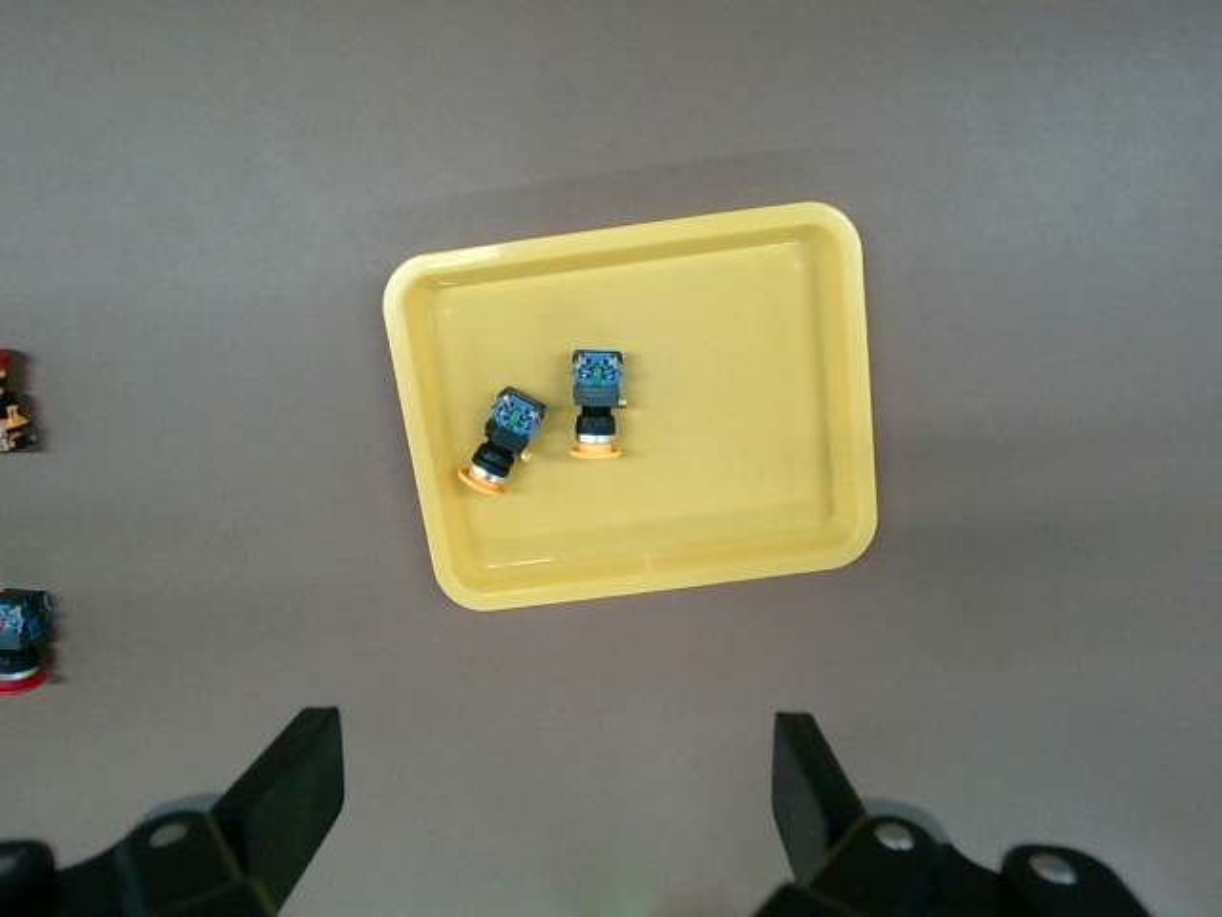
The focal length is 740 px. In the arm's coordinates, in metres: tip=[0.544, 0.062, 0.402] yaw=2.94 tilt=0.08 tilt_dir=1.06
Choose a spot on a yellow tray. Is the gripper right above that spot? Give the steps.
Yellow tray: pixel (631, 239)
Where the gripper would land: (607, 445)
Gap right in the picture ≈ 0.018 m
Gap up in the picture ≈ 0.142 m
Picture right, in the arm's axes = (cos(yaw), sin(yaw)) = (cos(2.94), sin(2.94)) = (-0.980, 0.200)
Picture up, in the arm's axes = (-sin(yaw), cos(yaw)) = (-0.200, -0.980)
Move = gap right × picture right + gap up × picture up = 0.018 × (-0.980, 0.200) + 0.142 × (-0.200, -0.980) = (-0.046, -0.136) m
Target = tip + move = (0.544, 0.062) + (-0.046, -0.136) = (0.498, -0.074) m
Length of the move = √((-0.046)² + (-0.136)²) = 0.144 m
Lined up (within 0.02 m)? 0.144 ≥ 0.02, so no
